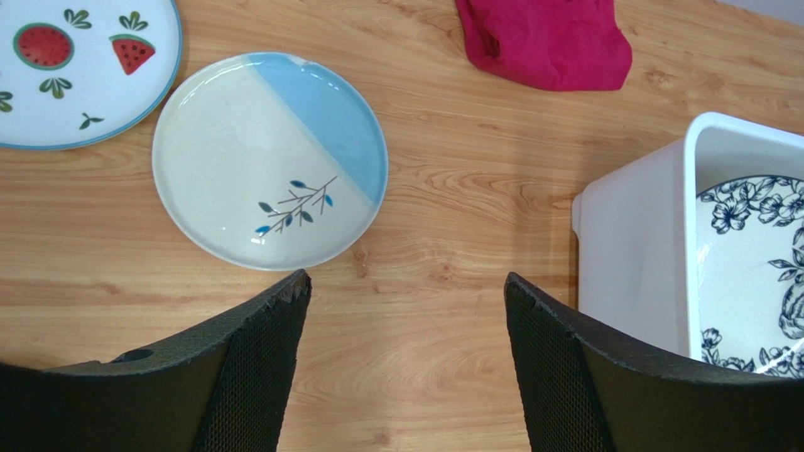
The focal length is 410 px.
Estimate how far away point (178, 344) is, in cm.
8.3
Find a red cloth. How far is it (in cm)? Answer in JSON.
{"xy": [548, 37], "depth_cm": 46.6}
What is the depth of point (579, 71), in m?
0.486
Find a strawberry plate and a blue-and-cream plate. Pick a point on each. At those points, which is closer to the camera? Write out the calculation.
Strawberry plate: at (66, 66), depth ≈ 33.8 cm
Blue-and-cream plate: at (269, 160), depth ≈ 38.2 cm
Depths: 33.8 < 38.2
Closer to the camera: strawberry plate
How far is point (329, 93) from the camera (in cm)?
40.6
